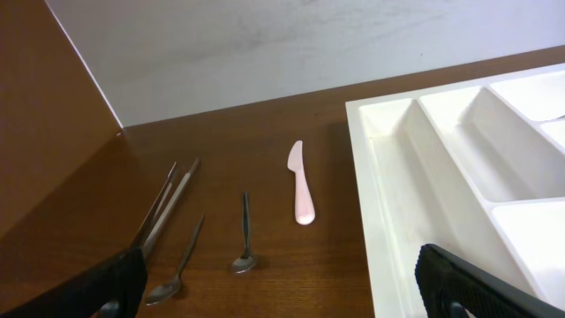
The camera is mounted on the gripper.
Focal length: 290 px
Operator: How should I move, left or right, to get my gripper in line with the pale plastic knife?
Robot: right
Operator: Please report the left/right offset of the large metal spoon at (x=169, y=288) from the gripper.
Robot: 11.2cm left
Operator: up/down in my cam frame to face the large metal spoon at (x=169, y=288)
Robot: down
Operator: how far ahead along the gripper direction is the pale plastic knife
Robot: roughly 18.7cm
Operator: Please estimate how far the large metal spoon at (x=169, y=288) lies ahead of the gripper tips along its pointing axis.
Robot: roughly 12.7cm
